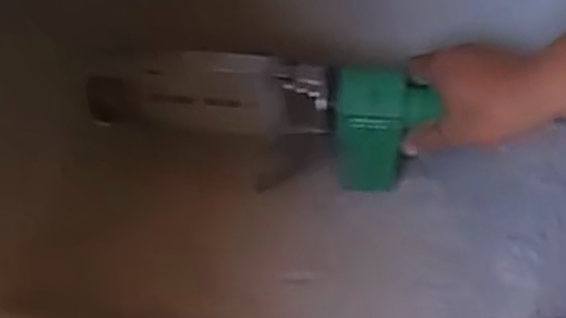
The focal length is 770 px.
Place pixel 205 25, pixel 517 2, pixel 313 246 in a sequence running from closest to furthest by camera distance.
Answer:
1. pixel 517 2
2. pixel 313 246
3. pixel 205 25

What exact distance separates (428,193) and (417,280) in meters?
0.093

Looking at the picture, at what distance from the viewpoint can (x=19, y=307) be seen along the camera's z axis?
0.608 meters

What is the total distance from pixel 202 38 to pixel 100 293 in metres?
0.305

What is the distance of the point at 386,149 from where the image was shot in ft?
2.095

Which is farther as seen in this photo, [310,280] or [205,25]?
[205,25]

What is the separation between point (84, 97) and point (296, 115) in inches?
6.74

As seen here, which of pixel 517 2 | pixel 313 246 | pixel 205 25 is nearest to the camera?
pixel 517 2

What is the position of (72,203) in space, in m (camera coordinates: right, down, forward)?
(-0.172, 0.037, 0.640)

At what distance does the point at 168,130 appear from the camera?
0.663 m

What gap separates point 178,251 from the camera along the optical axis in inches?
25.40

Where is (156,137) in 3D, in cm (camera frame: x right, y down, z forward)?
(-10.7, -1.8, 66.4)

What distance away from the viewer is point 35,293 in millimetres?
616

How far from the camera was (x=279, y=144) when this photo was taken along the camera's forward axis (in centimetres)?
68.9

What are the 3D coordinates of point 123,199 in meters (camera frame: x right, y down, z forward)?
(-0.133, 0.035, 0.652)

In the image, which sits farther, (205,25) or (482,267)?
(205,25)

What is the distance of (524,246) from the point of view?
2.062 feet

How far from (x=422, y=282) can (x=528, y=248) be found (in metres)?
0.093

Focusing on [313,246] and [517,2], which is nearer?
[517,2]

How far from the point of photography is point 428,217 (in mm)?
680

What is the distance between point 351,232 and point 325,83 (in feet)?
0.475

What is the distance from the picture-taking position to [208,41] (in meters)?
0.802

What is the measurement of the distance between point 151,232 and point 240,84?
0.145 m
